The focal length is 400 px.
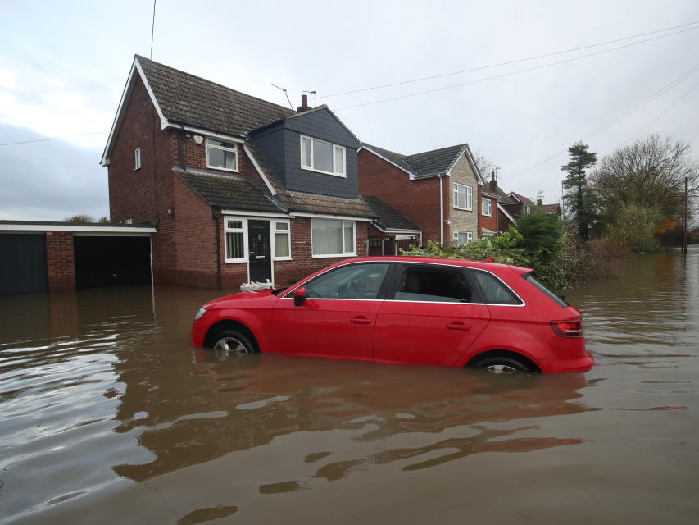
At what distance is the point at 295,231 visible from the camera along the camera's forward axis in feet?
48.0

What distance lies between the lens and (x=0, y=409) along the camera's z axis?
3595 millimetres

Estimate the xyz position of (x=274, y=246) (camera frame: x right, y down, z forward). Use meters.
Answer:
(-2.56, -0.55, 14.00)

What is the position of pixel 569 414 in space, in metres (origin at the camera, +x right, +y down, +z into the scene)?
(1.76, 1.21, 3.16)

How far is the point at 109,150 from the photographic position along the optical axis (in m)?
17.2

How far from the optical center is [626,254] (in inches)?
1209

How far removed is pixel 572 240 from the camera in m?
15.1

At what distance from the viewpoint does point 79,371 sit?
4663 millimetres

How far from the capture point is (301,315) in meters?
4.49

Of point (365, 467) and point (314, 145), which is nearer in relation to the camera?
point (365, 467)

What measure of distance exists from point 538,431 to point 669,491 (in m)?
0.84

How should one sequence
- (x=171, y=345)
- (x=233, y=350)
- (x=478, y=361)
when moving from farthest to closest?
(x=171, y=345)
(x=233, y=350)
(x=478, y=361)

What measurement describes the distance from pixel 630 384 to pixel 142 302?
1022cm

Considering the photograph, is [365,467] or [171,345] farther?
[171,345]

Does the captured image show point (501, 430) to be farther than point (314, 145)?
No

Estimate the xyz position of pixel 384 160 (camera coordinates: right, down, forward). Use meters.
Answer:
(2.18, -6.25, 24.60)

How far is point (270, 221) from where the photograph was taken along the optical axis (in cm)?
1378

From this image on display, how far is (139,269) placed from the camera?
48.6 feet

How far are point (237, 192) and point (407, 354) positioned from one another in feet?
35.8

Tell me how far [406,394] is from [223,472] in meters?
1.68

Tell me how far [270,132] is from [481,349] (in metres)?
13.4

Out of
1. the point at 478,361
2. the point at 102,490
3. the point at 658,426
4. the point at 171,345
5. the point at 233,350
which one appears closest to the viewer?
the point at 102,490

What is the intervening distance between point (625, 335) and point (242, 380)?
564 cm
